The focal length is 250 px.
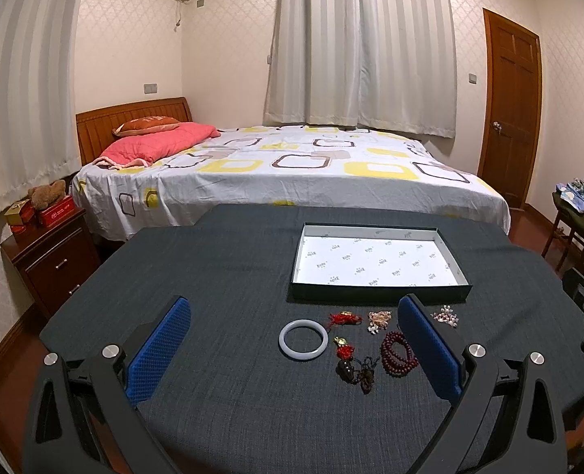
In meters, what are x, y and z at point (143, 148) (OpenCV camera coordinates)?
(-0.799, -0.466, 1.109)

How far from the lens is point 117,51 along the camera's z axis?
107.9cm

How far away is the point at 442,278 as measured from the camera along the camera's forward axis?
0.424m

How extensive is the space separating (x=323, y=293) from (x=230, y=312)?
15.3 centimetres

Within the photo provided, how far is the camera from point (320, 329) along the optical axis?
34.2cm

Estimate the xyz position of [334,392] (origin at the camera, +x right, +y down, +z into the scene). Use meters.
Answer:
(0.051, 0.191, 0.262)

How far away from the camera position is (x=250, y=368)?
0.296 m

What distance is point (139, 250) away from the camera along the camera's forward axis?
1.748 ft

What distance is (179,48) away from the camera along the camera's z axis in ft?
5.658

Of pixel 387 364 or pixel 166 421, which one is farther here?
pixel 387 364

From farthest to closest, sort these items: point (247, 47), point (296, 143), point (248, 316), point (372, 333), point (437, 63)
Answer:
1. point (247, 47)
2. point (437, 63)
3. point (296, 143)
4. point (248, 316)
5. point (372, 333)

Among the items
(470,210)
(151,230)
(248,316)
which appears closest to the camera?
(248,316)

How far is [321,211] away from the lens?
0.735 metres

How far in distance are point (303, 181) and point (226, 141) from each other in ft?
3.141

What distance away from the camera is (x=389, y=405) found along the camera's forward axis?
0.235m

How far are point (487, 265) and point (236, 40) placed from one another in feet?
7.892

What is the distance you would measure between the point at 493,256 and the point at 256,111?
2.104m

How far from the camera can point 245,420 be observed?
0.230 meters

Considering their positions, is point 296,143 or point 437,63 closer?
point 296,143

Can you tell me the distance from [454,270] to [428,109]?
6.060ft

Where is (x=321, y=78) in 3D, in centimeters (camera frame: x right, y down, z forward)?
(23.1, -126.4, 170.1)

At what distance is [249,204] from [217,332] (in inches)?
20.06
